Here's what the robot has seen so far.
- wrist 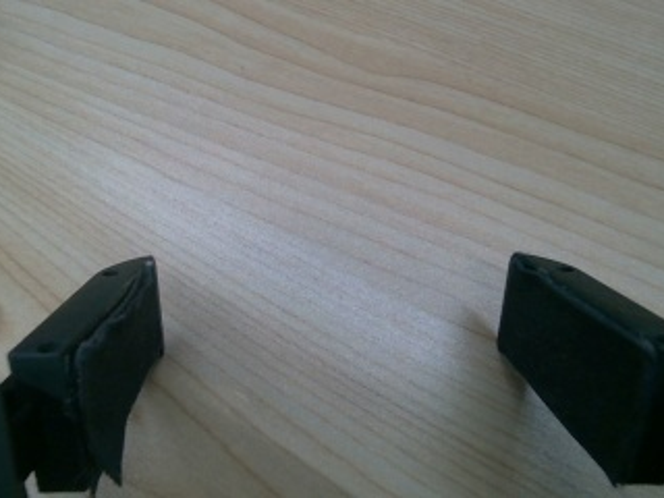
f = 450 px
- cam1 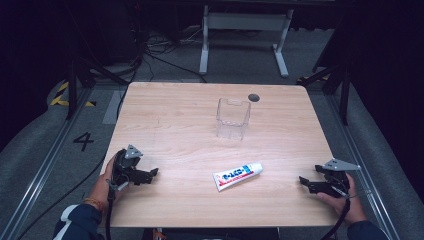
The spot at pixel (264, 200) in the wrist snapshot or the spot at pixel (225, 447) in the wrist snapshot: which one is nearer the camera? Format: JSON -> {"value": "spot at pixel (225, 447) in the wrist snapshot"}
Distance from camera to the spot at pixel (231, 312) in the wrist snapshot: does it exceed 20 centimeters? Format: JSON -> {"value": false}
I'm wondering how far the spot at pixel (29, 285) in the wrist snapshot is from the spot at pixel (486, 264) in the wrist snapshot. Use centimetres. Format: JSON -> {"value_cm": 11.9}
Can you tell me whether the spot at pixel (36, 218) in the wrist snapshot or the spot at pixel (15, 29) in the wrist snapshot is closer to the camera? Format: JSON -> {"value": "spot at pixel (36, 218) in the wrist snapshot"}
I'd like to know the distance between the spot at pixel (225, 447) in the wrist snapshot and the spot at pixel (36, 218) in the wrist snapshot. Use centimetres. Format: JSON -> {"value_cm": 7.9}
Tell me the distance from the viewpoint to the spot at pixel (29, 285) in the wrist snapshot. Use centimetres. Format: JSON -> {"value_cm": 10.7}
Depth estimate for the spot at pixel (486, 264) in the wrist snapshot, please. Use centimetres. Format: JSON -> {"value_cm": 12.6}
